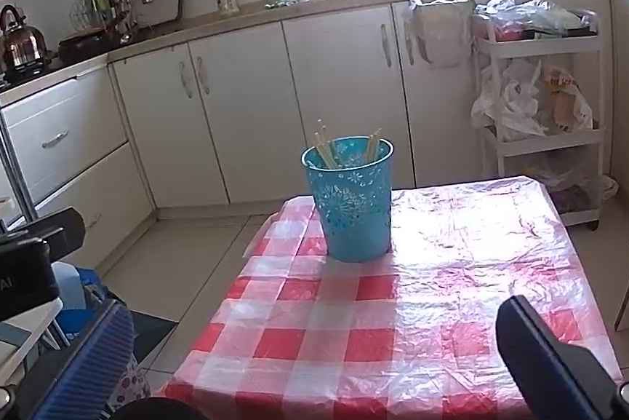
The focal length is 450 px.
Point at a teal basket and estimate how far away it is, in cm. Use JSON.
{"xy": [354, 196], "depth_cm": 61.1}
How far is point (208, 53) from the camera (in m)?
1.543
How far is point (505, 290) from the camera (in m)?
0.532
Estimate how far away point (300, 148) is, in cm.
163.1
